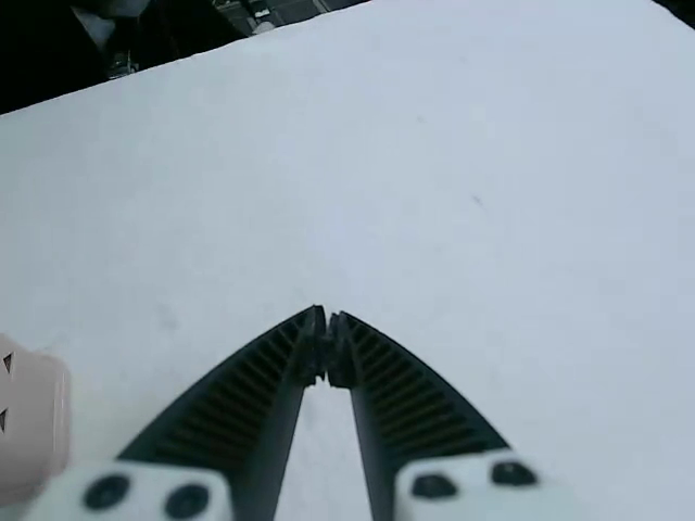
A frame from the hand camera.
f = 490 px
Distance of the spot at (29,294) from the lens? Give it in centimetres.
Approx. 30.5 cm.
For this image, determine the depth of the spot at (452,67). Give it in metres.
Approx. 0.400 m.
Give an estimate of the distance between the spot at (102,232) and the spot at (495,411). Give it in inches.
Approx. 10.6 in.
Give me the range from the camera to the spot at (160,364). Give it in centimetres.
Approx. 27.4 cm.
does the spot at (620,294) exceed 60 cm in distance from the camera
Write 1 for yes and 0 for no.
0
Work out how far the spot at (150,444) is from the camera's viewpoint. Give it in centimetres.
Approx. 8.4 cm.
